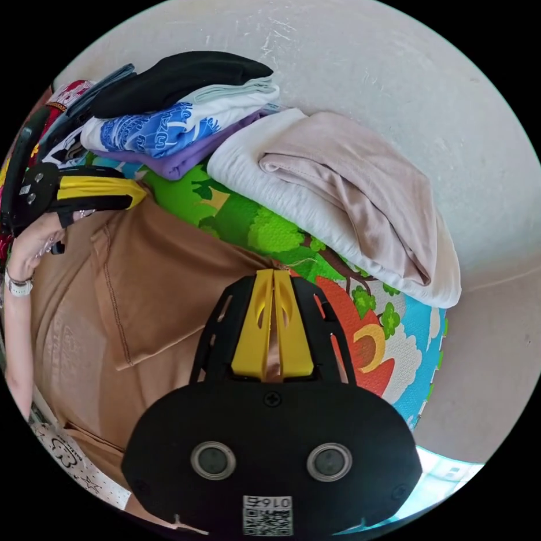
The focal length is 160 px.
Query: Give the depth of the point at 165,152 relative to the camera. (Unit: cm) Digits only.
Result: 14.9
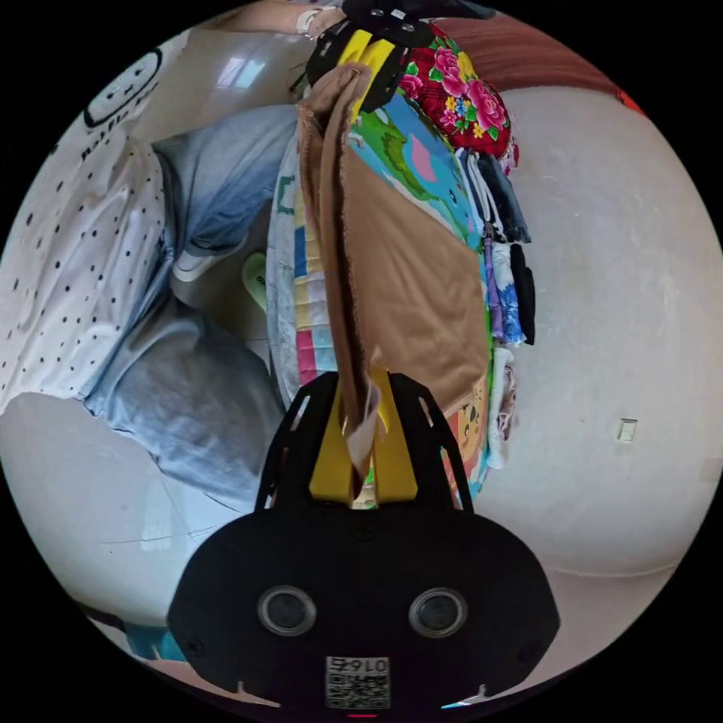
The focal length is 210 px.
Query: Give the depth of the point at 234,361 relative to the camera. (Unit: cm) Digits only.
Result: 33.9
